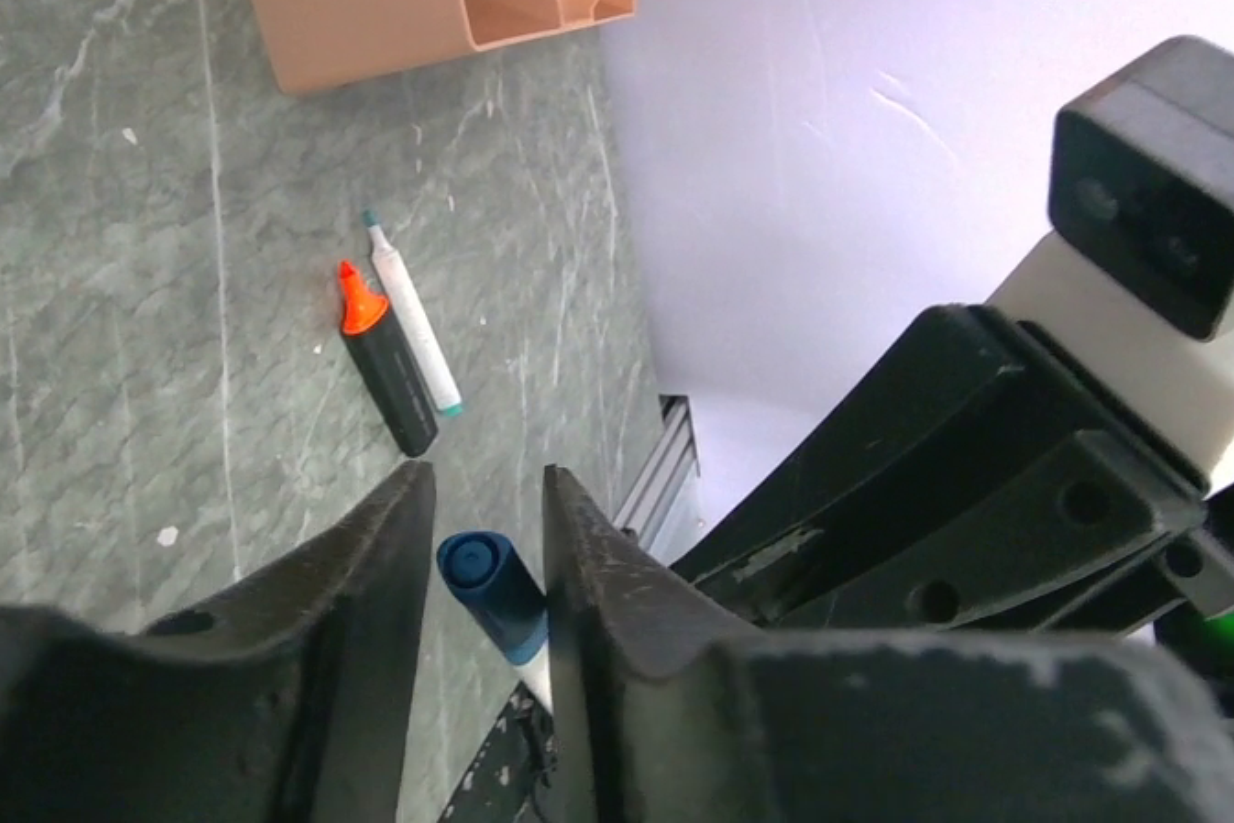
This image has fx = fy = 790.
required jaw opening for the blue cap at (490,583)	1.1 centimeters.
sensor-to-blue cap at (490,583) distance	12.3 centimeters.
